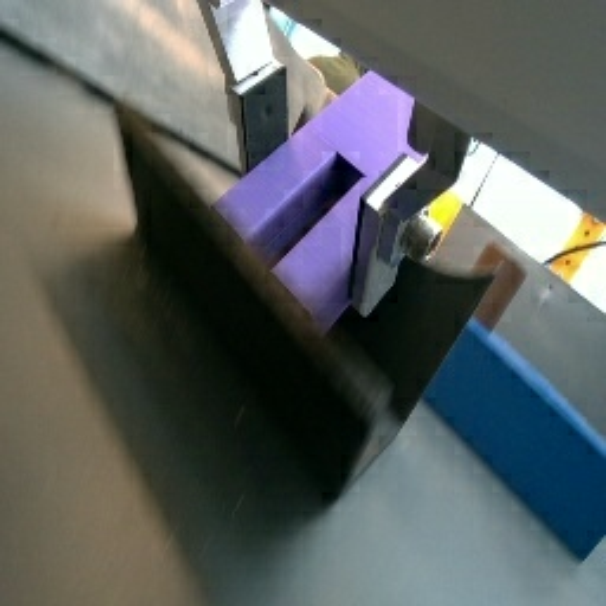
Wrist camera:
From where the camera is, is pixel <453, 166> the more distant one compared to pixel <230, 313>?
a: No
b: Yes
a
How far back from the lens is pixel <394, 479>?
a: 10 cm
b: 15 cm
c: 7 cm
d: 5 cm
b
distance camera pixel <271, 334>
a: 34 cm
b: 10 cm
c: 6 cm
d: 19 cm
b
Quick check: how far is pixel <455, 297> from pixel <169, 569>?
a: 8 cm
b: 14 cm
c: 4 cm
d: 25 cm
b
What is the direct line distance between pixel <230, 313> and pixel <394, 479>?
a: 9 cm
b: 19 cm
a
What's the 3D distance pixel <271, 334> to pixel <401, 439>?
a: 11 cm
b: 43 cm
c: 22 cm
a
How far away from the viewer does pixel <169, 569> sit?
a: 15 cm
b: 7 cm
b
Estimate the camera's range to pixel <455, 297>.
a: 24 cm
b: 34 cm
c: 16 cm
c
